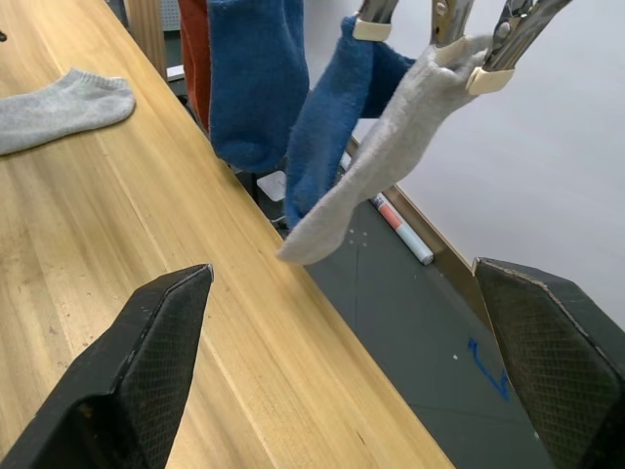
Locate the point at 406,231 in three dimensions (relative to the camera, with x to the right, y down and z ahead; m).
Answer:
(0.303, -0.003, 1.212)

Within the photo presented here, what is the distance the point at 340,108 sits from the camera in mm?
222

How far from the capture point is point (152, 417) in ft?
0.22

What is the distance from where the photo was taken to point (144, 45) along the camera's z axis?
0.55 metres

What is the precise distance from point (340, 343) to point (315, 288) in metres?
0.05

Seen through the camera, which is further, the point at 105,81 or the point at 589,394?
the point at 105,81

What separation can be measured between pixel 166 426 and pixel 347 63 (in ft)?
0.63

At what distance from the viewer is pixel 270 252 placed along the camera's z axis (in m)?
0.34

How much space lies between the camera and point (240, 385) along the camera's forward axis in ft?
0.93

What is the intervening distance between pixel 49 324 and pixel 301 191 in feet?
0.66

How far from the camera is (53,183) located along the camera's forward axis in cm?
33.3

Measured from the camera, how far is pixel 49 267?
28.9cm

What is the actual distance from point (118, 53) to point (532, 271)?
53.1 cm

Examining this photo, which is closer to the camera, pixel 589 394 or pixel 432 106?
pixel 589 394

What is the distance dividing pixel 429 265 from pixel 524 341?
1164 mm

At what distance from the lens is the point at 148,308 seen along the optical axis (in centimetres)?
7.3

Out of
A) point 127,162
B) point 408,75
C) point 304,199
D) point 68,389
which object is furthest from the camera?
point 127,162

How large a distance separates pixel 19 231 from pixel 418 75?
0.32 metres

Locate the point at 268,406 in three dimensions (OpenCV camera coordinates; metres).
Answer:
(-0.031, 0.128, 0.278)

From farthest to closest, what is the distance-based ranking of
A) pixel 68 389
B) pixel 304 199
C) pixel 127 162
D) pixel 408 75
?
pixel 127 162 > pixel 304 199 > pixel 408 75 > pixel 68 389

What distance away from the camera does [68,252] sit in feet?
0.98

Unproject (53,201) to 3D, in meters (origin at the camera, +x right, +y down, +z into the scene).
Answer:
(-0.220, -0.026, 0.323)
